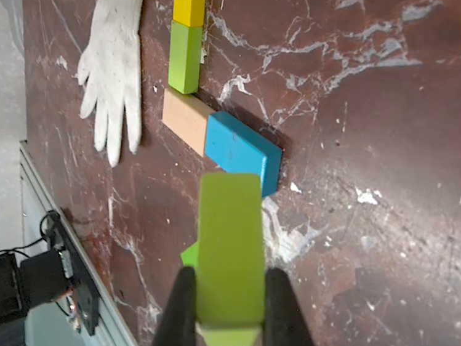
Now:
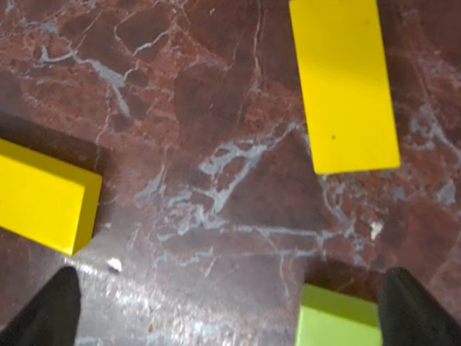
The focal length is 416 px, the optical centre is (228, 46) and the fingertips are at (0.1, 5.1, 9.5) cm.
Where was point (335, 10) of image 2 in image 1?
out of view
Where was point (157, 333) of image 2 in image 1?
[373, 27]
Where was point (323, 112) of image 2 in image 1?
out of view
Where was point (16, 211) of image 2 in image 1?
out of view
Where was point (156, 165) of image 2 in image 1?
out of view
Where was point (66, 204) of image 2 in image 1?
out of view
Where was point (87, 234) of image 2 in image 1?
out of view
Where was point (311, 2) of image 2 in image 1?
out of view
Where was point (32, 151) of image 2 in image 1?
out of view
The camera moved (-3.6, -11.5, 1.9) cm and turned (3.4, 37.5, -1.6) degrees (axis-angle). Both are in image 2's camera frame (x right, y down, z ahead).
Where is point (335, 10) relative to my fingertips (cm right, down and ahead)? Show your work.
Match in image 1: out of view, so can't triangulate
Depth by eye: about 14.9 cm
Right of the camera = (x - centre x) * depth / focal length = (335 - 228) * 14.9 / 416 = 3.8 cm
Down from the camera = (y - centre y) * depth / focal length = (10 - 46) * 14.9 / 416 = -1.3 cm
Offset = (right, down, depth) - fingertips = (3.8, -1.3, 14.9) - (0.1, 5.1, 9.5) = (3.7, -6.4, 5.4) cm
Would the fingertips close on that exact spot? no
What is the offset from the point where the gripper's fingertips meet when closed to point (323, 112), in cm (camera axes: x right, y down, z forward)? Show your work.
Match in image 1: out of view, so can't triangulate
Depth by eye: about 15.1 cm
Right of the camera: about 3.4 cm
Down from the camera: about 2.2 cm
Offset = (right, down, depth) - fingertips = (3.4, 2.2, 15.1) - (0.1, 5.1, 9.5) = (3.3, -2.9, 5.6) cm
Would the fingertips close on that exact spot? no
